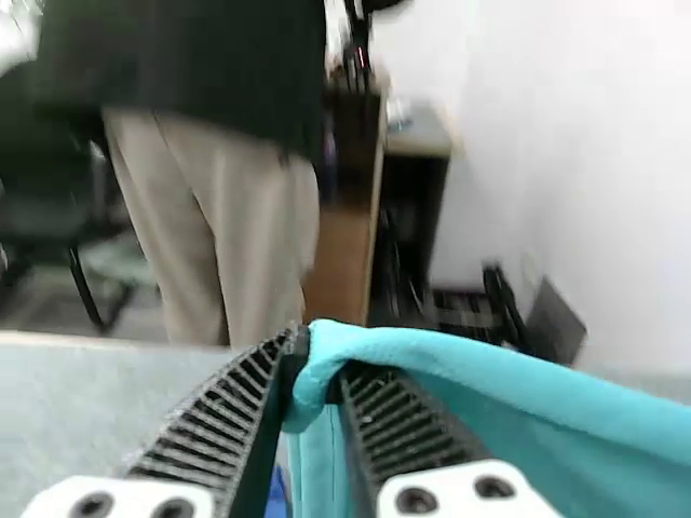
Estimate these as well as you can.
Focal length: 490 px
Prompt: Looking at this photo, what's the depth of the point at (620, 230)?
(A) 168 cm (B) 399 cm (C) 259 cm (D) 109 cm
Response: D

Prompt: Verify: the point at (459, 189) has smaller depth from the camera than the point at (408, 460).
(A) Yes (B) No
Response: B

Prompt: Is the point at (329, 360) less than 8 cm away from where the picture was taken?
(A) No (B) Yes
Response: A

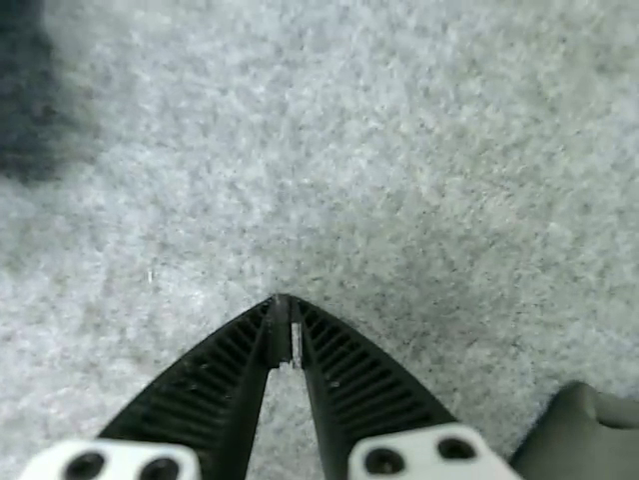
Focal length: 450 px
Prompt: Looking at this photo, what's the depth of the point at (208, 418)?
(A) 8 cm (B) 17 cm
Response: A

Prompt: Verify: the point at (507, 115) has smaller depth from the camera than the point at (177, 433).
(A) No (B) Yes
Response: A

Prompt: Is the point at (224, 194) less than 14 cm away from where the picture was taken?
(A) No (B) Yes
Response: B

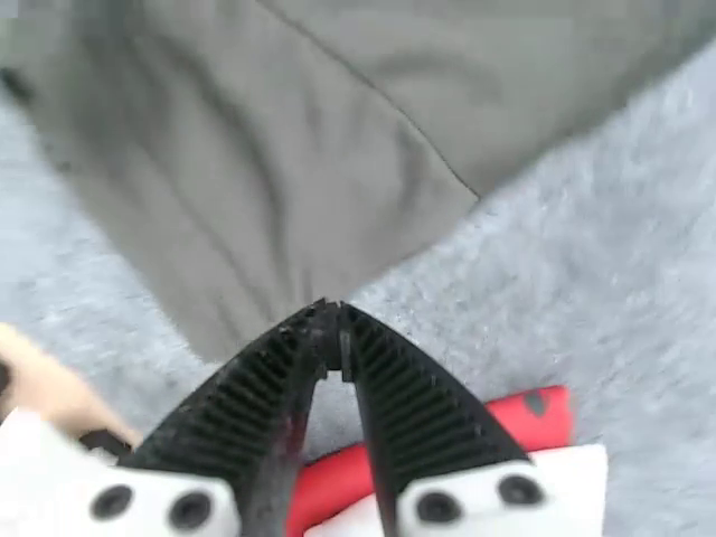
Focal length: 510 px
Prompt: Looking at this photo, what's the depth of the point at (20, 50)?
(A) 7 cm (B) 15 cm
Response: B

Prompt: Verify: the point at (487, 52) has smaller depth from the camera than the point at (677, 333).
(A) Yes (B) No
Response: A

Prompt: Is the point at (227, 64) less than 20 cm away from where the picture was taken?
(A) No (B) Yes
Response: B

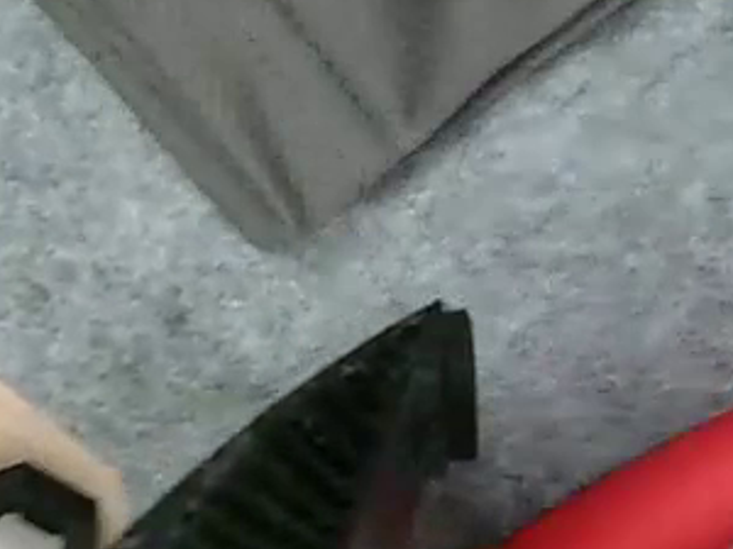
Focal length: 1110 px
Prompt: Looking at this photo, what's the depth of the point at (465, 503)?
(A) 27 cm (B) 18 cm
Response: B

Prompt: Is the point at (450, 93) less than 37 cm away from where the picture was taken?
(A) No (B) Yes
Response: B

